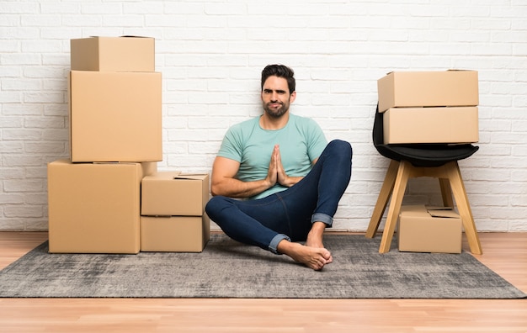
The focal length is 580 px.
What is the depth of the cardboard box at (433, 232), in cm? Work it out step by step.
Edge pixels: (397, 228), (462, 228)
Real size ≈ 31.2 cm
Size in pixels = 462 - 397 = 65 px
Distance = focal length · real size / size in pixels = 580 · 31.2 / 65 = 278.4 cm
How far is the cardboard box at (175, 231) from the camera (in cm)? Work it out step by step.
Edge pixels: (140, 234), (209, 233)
Real size ≈ 33.5 cm
Size in pixels = √((209 - 140)² + (234 - 233)²) = 69 px
Distance = focal length · real size / size in pixels = 580 · 33.5 / 69 = 281.6 cm
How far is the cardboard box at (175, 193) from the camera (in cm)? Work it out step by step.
Edge pixels: (140, 194), (209, 194)
Real size ≈ 32.7 cm
Size in pixels = 209 - 140 = 69 px
Distance = focal length · real size / size in pixels = 580 · 32.7 / 69 = 274.9 cm
